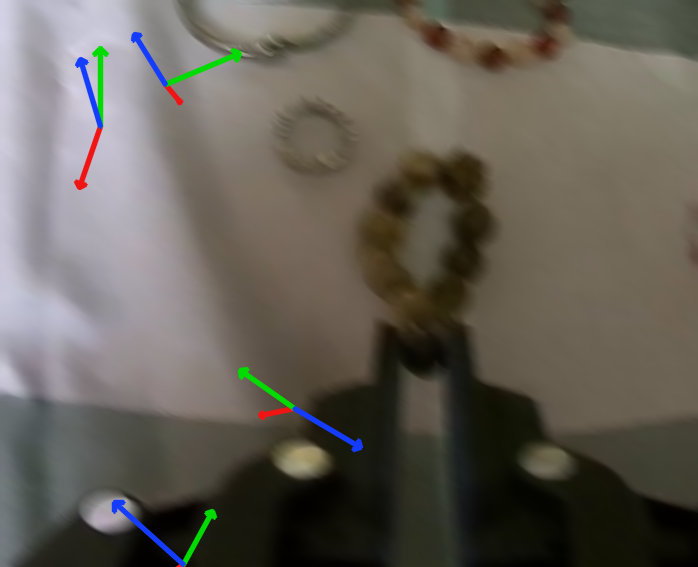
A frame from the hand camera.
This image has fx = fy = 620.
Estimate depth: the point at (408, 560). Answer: About 0.148 metres.
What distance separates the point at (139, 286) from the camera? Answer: About 0.158 metres.
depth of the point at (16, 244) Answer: About 0.156 metres.
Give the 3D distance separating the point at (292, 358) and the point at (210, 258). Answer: About 0.034 metres.
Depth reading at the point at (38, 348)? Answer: About 0.150 metres.
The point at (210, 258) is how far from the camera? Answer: About 0.163 metres.
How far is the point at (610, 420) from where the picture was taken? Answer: About 0.162 metres.
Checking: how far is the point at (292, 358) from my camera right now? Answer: About 0.159 metres.
